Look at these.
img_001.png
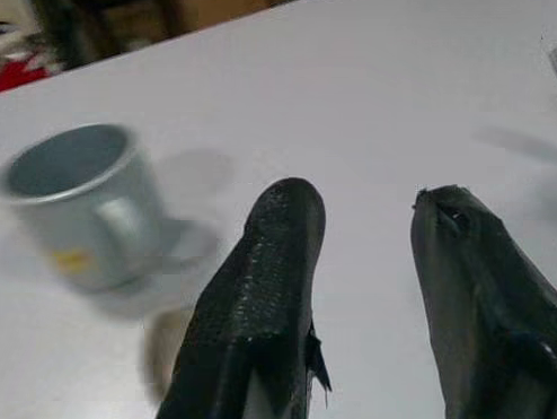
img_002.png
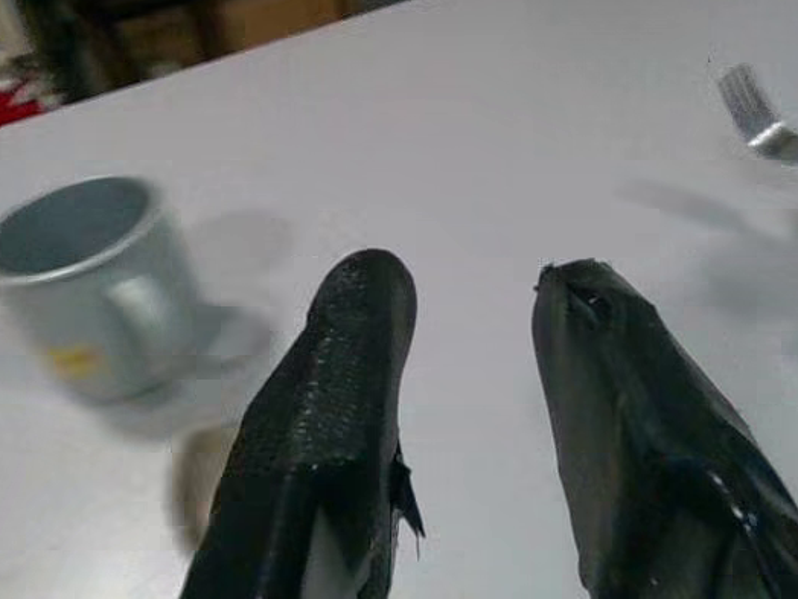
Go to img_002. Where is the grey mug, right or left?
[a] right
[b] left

b

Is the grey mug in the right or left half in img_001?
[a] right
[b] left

b

